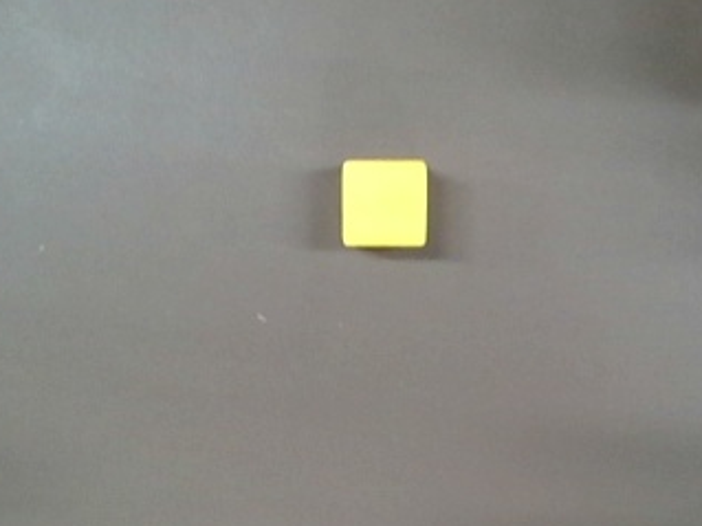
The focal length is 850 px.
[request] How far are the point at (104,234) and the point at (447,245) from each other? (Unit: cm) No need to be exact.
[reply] Around 22 centimetres.
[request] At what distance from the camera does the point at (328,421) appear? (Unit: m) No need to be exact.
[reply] I'd say 0.57 metres.
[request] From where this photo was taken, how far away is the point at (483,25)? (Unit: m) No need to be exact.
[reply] Roughly 0.55 metres.
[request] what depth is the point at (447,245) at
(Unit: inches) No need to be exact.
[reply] The depth is 22 inches.
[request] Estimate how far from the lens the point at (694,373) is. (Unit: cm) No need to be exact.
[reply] The camera is 55 centimetres from the point at (694,373).
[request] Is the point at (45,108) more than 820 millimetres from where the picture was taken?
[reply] No
